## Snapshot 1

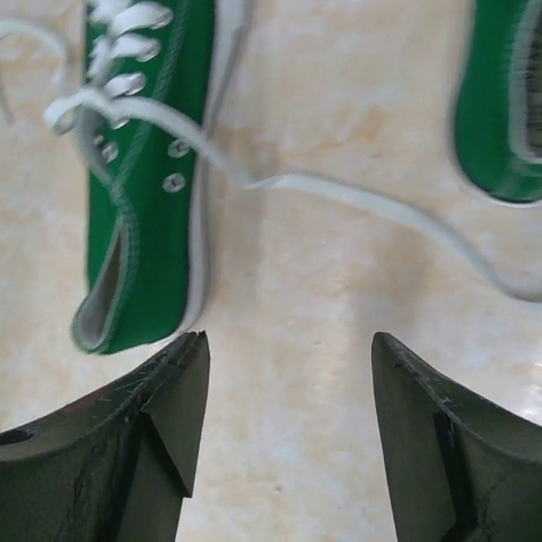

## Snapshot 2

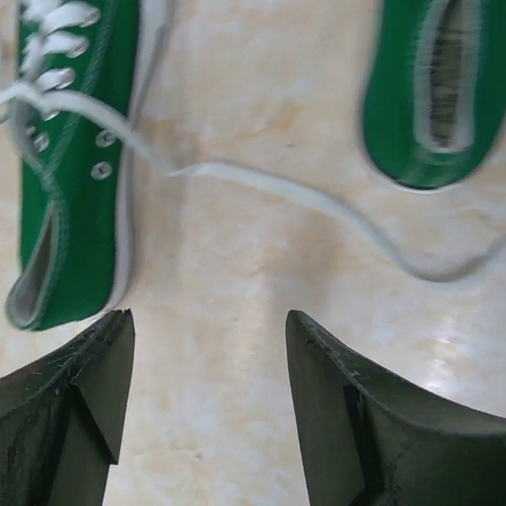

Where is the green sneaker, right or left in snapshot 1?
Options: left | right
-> left
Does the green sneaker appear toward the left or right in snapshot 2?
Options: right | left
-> left
